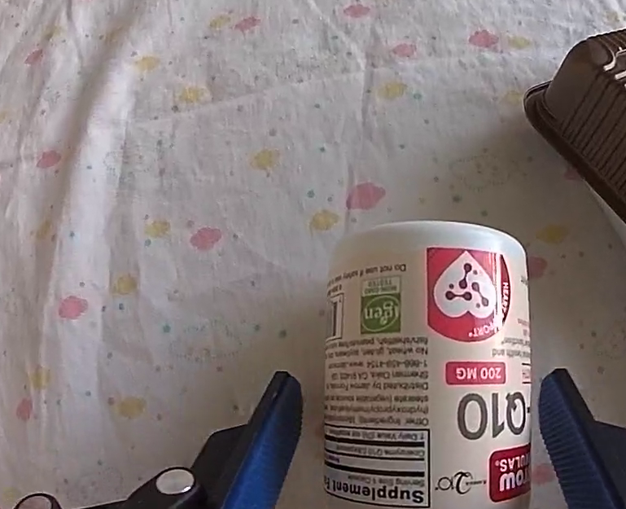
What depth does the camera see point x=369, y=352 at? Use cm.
9.6 cm
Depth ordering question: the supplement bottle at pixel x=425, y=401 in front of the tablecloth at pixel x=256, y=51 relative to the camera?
yes
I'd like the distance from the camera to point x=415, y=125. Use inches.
6.1 in
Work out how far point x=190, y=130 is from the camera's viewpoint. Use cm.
16.4 cm
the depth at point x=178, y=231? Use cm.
15.3 cm
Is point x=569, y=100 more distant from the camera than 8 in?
no
